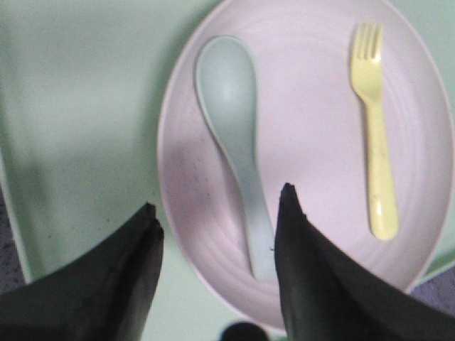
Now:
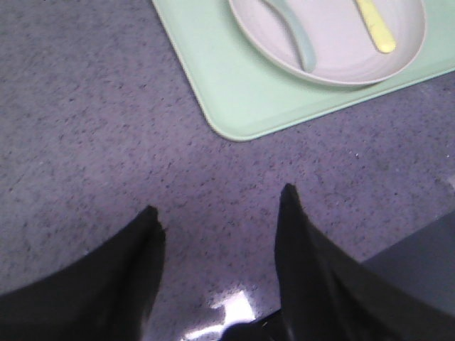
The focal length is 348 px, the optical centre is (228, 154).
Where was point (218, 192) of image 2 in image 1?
out of view
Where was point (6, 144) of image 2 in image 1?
out of view
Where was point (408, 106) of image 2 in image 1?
hidden
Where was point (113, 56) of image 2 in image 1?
out of view
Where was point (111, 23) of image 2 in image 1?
out of view
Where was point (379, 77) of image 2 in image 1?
hidden
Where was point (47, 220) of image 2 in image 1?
out of view
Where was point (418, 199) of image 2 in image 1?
out of view
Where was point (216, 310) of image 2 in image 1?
out of view
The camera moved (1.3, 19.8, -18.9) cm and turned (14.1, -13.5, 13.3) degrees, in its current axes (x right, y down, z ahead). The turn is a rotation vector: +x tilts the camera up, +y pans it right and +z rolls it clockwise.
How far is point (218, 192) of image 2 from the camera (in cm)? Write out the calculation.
Match in image 1: out of view, so can't triangulate
Depth by eye ~ 31.4 cm
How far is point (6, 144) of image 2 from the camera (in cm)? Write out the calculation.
Match in image 1: out of view, so can't triangulate
Depth by eye ~ 29.7 cm
